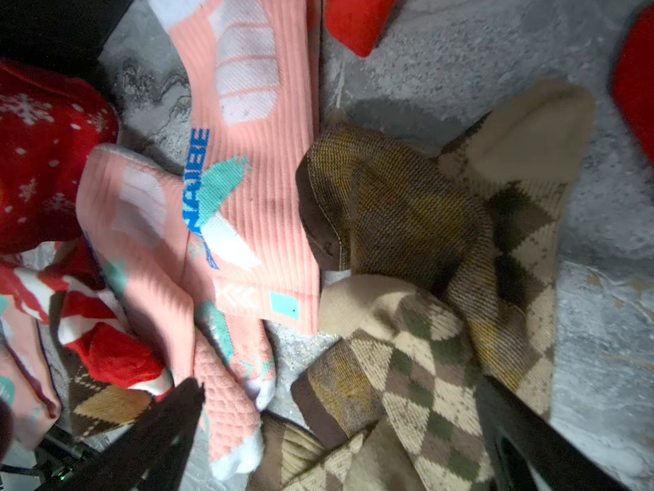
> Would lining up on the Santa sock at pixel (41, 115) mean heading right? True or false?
False.
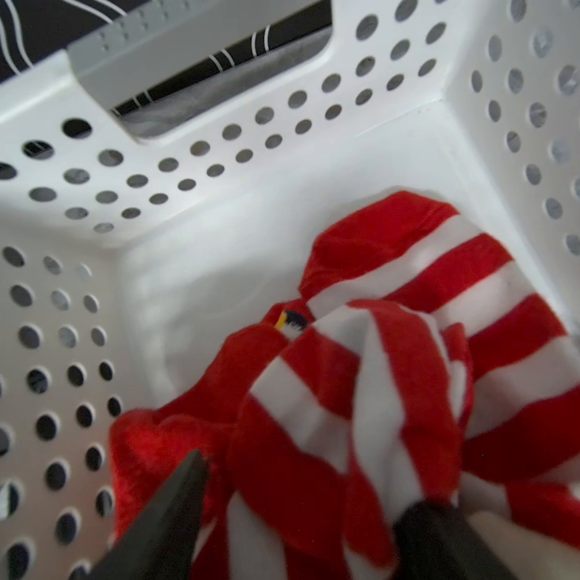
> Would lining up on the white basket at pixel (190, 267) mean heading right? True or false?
False.
